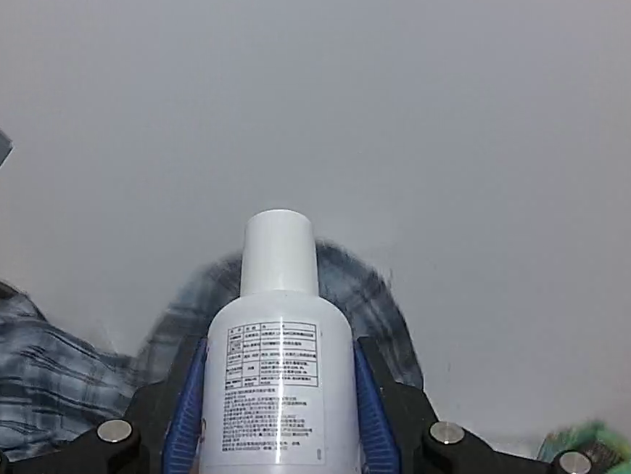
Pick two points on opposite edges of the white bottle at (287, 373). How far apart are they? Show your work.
Physical size ≈ 3.5 cm
Opposite edges: (205, 373), (353, 373)
Apparent size = 353 - 205 = 148 px
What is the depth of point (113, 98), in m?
0.521
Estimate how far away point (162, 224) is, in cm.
53.0
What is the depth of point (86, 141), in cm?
53.8
